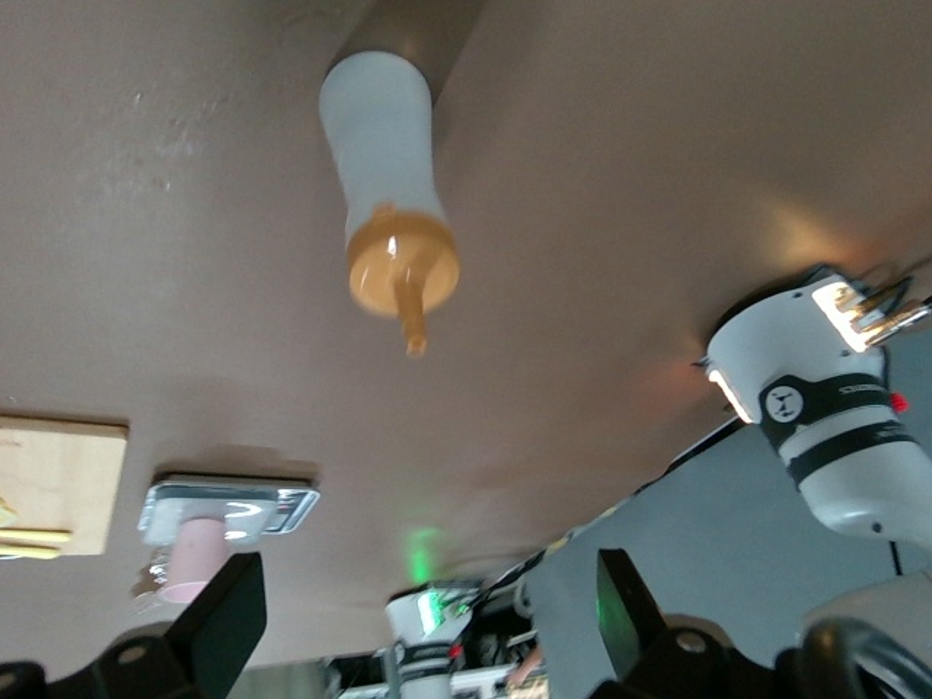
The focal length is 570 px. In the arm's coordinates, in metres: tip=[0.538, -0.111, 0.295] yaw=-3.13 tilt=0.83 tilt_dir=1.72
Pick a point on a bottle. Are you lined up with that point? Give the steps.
Bottle: pixel (380, 175)
Where the gripper would land if lowered straight down: (370, 86)
Gap right in the picture ≈ -0.001 m
Gap up in the picture ≈ -0.009 m
Picture right, in the arm's axes = (cos(yaw), sin(yaw)) = (cos(-3.13), sin(-3.13)) = (-1.000, -0.012)
Picture up, in the arm's axes = (-sin(yaw), cos(yaw)) = (0.012, -1.000)
Move = gap right * picture right + gap up * picture up = -0.001 * (-1.000, -0.012) + (-0.009) * (0.012, -1.000) = (0.001, 0.009) m
Goal = tip + move = (0.538, -0.111) + (0.001, 0.009) = (0.539, -0.102) m
Distance to move = sqrt(0.001^2 + 0.009^2) = 0.009 m
Lined up (within 0.02 m)? 0.009 < 0.02, so yes
